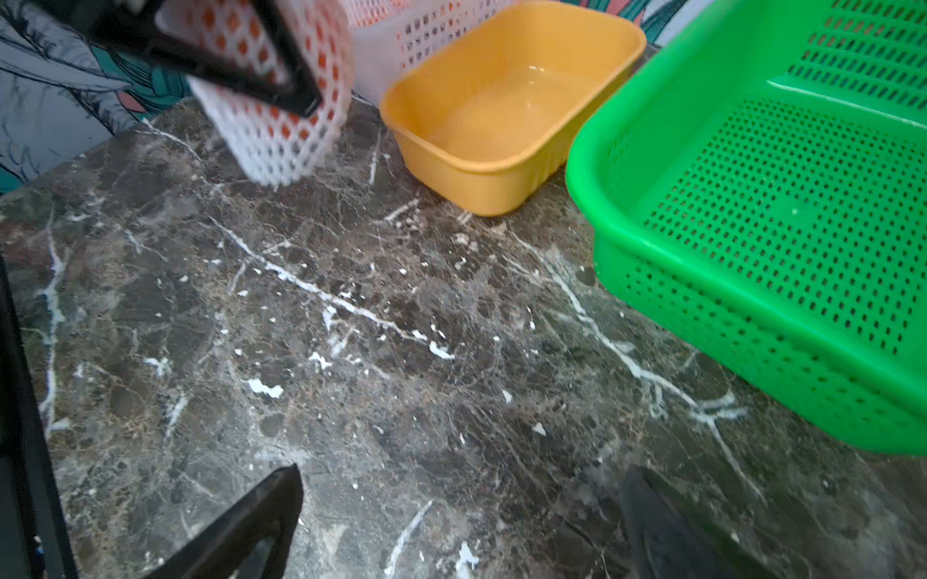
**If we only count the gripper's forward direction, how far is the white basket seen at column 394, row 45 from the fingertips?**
Roughly 30.6 cm.

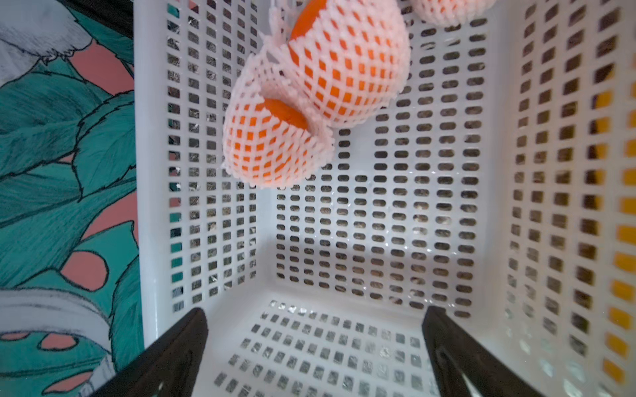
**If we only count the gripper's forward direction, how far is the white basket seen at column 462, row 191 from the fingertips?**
Roughly 8.6 cm.

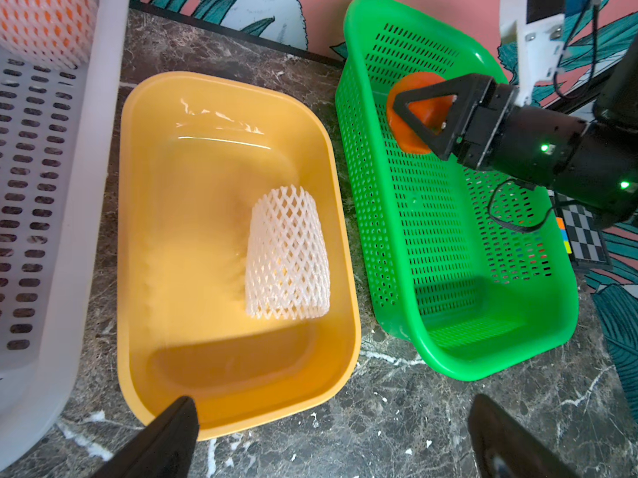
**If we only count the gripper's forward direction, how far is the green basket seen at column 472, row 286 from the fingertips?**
Roughly 27.5 cm.

